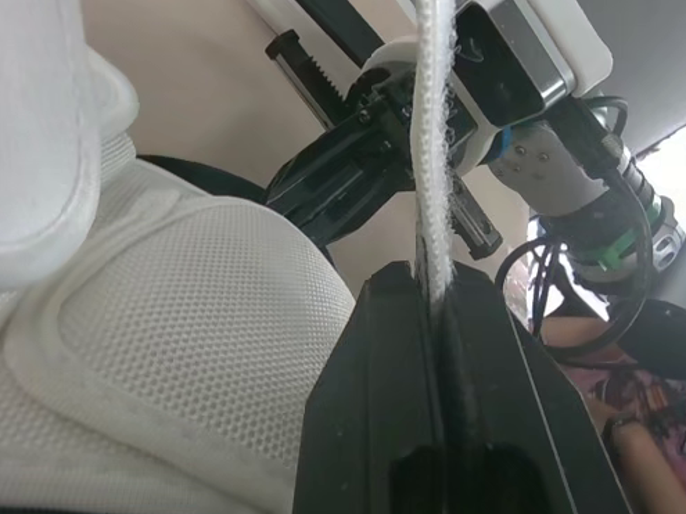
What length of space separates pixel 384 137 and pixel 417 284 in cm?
13.6

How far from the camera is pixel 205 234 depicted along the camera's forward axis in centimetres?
11.3

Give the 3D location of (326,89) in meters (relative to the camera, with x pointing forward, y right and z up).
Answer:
(0.245, -0.007, 0.075)

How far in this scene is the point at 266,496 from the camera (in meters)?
0.080

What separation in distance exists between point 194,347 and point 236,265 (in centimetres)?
2.6

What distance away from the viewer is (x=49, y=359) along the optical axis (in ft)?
0.253

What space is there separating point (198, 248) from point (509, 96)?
0.118 m

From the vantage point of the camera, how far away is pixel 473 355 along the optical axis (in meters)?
0.063

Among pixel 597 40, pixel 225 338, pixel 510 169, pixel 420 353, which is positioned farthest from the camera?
pixel 510 169

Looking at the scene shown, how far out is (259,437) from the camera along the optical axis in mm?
83

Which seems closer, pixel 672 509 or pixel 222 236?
pixel 222 236

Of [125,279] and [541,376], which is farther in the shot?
[125,279]

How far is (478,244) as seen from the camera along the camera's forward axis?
217mm

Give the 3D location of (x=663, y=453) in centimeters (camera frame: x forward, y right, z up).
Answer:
(82.7, 50.6, -31.2)

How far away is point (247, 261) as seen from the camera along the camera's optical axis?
0.372 feet

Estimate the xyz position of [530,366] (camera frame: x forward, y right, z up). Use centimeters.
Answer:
(6.5, 2.3, -1.3)

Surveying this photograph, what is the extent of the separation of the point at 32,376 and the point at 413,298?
53 mm

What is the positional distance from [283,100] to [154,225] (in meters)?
0.202

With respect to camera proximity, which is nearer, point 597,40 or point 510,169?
point 597,40

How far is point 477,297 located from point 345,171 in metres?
0.126

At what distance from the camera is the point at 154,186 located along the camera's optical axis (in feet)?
0.402

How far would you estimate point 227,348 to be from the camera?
91 mm

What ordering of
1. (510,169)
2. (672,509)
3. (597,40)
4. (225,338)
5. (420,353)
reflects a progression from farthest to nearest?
(672,509) → (510,169) → (597,40) → (225,338) → (420,353)
